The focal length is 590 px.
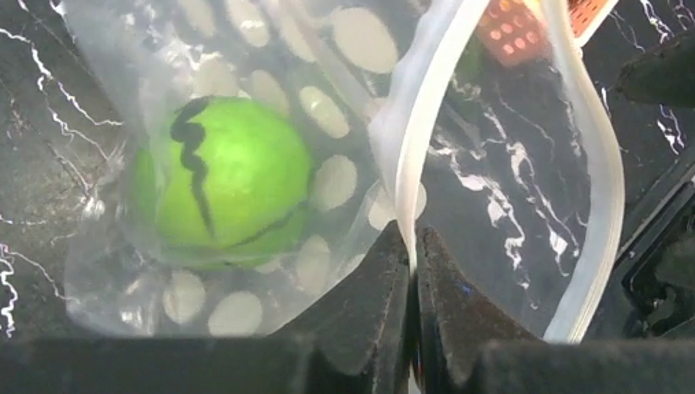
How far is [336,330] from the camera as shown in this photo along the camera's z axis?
8.4 centimetres

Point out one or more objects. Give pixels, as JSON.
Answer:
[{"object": "zipper", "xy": [433, 87]}]

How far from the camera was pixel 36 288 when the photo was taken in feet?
1.098

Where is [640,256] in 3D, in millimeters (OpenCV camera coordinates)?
(251, 51, 483)

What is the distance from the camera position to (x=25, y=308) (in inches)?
13.07

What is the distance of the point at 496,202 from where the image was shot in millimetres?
438

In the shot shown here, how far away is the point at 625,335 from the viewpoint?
46.8 cm

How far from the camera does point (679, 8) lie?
0.537 metres

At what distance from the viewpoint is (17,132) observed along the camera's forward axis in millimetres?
339

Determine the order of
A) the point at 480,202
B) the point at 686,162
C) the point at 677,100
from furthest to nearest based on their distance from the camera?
the point at 686,162 > the point at 480,202 > the point at 677,100

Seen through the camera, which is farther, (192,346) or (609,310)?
(609,310)

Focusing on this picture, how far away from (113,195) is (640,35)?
1.504 ft

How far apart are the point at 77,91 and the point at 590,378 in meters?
0.366

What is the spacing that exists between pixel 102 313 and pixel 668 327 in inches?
16.83

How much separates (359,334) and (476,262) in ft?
1.172

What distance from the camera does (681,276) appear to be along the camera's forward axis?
14.2 cm

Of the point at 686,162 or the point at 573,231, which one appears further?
the point at 686,162

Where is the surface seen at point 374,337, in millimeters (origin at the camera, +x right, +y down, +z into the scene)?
(4, 19, 81)
